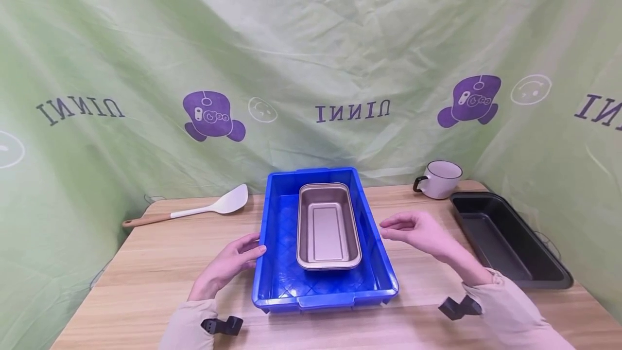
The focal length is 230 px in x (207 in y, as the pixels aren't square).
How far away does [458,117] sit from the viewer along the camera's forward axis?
0.56 m

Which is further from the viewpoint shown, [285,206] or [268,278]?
[285,206]

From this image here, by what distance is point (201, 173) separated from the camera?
2.083 ft

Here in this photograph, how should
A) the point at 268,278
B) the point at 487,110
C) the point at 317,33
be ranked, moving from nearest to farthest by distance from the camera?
the point at 317,33
the point at 268,278
the point at 487,110

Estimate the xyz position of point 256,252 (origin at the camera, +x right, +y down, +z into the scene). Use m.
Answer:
(-0.103, 0.159, 0.421)

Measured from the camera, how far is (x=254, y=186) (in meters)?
0.68

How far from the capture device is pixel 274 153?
0.60 meters

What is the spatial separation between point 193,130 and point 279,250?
14.81 inches

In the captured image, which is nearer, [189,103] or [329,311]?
[329,311]

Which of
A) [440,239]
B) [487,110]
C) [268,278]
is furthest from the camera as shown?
[487,110]

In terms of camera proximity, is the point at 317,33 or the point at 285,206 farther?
the point at 285,206

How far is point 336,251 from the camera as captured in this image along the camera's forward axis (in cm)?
51.3

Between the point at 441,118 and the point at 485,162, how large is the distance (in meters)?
0.22

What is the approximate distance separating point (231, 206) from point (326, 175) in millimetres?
286

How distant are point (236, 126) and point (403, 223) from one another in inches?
17.28

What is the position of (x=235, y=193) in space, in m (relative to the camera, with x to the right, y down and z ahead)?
(-0.223, 0.058, 0.661)

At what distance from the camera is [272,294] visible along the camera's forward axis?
0.45 meters

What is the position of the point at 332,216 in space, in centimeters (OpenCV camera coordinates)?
(5.5, 11.9, 59.0)

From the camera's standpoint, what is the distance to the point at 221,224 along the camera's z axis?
608 millimetres

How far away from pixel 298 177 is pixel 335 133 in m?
0.17

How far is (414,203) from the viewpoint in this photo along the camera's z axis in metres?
0.64

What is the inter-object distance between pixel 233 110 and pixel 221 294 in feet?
1.45

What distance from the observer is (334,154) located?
0.61 m
